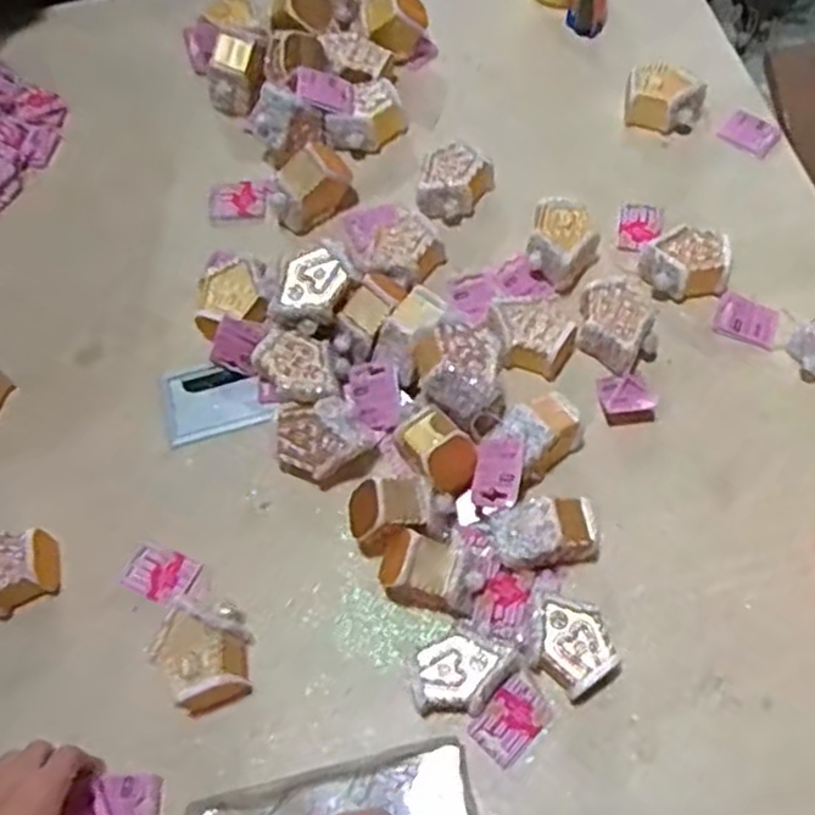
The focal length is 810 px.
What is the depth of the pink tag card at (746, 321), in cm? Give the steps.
Edges: (717, 310), (777, 330)
Real size ≈ 6.4 cm
Size in the image = √((777 − 717)² + (330 − 310)²) = 63 px
Distance = focal length × real size / size in the image = 810 × 6.4 / 63 = 82.3 cm
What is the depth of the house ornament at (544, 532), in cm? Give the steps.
Edges: (490, 539), (595, 524)
Real size ≈ 9.0 cm
Size in the image = √((595 − 490)² + (539 − 524)²) = 106 px
Distance = focal length × real size / size in the image = 810 × 9.0 / 106 = 68.8 cm
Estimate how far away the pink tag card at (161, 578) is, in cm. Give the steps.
Edges: (132, 558), (191, 589)
Real size ≈ 5.9 cm
Size in the image = √((191 − 132)² + (589 − 558)²) = 67 px
Distance = focal length × real size / size in the image = 810 × 5.9 / 67 = 71.3 cm
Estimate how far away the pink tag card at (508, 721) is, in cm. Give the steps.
Edges: (536, 684), (481, 749)
Real size ≈ 6.9 cm
Size in the image = √((536 − 481)² + (749 − 684)²) = 85 px
Distance = focal length × real size / size in the image = 810 × 6.9 / 85 = 65.8 cm
